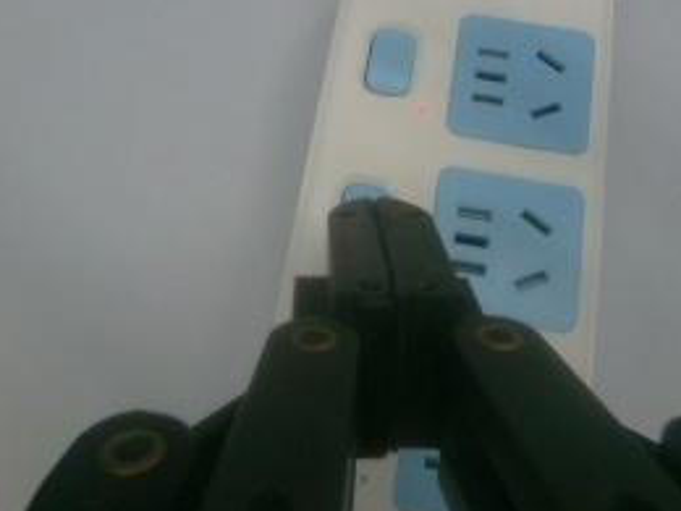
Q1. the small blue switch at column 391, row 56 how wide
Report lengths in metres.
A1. 0.011

